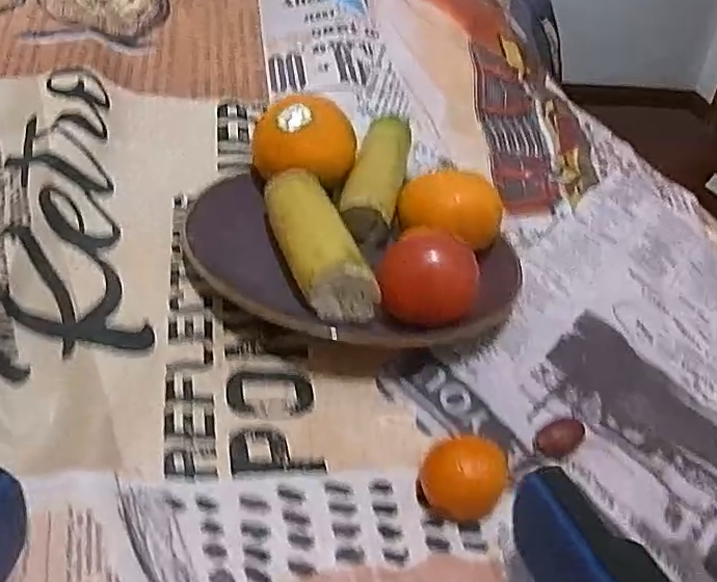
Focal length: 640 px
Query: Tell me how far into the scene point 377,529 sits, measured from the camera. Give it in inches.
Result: Looks like 10.0 in.
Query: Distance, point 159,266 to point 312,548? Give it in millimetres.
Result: Roughly 179 mm.
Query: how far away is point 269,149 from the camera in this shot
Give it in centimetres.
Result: It's roughly 38.5 cm from the lens.
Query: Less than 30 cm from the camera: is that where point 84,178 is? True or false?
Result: False.
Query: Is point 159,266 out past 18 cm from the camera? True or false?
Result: True.
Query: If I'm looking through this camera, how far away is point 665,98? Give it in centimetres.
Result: 207.3 cm or so.
